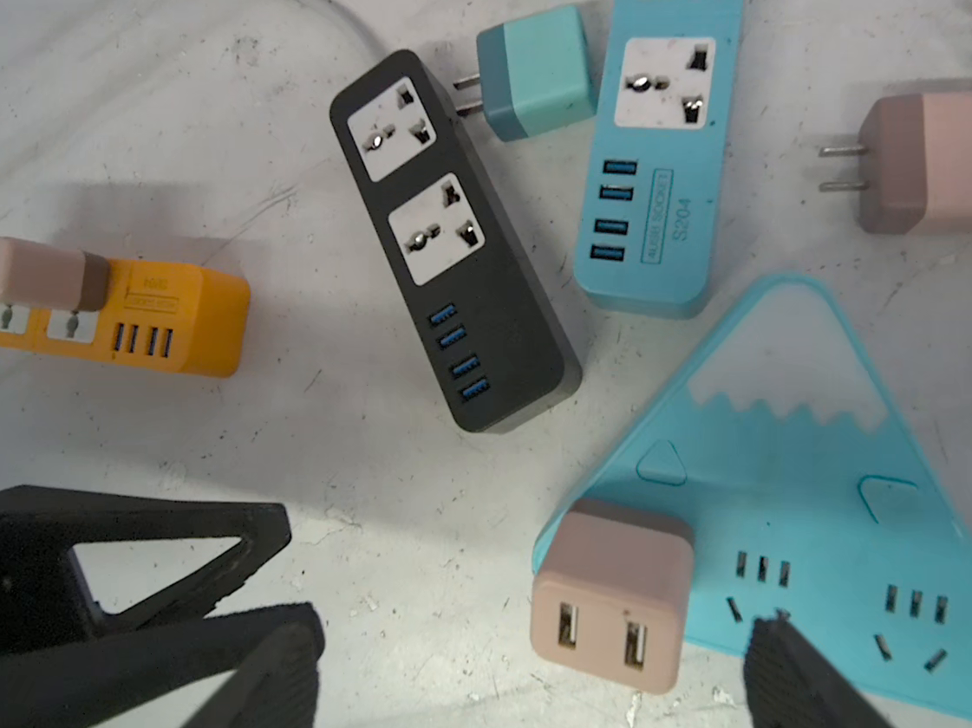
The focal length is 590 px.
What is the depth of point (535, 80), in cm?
24.1
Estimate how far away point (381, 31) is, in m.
0.302
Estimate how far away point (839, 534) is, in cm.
17.6
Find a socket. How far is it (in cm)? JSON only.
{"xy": [642, 255], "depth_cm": 21.4}
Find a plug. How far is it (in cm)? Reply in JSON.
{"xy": [948, 168], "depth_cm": 19.2}
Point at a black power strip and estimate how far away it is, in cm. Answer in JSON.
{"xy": [497, 348], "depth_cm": 22.5}
